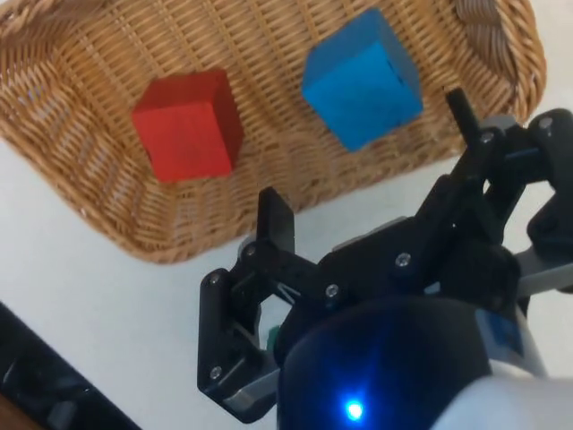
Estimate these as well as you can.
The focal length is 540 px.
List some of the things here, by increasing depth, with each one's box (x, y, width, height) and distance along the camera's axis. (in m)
- blue cube: [303, 8, 120, 142]; 0.287 m
- red cube: [133, 70, 111, 113]; 0.317 m
- wicker basket: [0, 0, 546, 262]; 0.362 m

